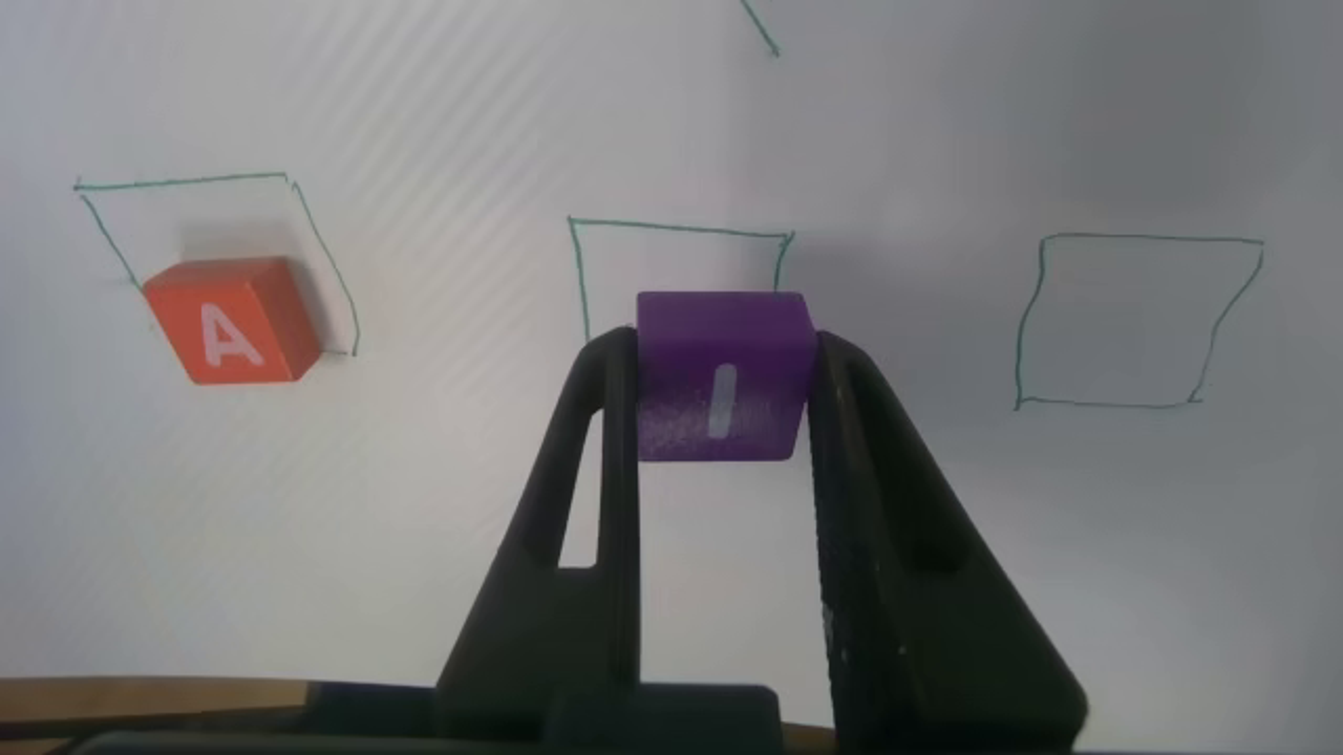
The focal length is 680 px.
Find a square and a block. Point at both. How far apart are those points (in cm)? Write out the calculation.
Square: pixel (1136, 296), depth ≈ 16.4 cm
Block: pixel (725, 338), depth ≈ 11.5 cm
Gap in the image plane ≈ 10.5 cm
Depth gap = 16.4 − 11.5 = 4.9 cm
Straight-line distance = √(gap in the image plane² + depth gap²) = √(10.5² + 4.9²) = 11.6 cm
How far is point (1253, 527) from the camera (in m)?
0.20
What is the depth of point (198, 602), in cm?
25.6
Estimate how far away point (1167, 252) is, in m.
0.16
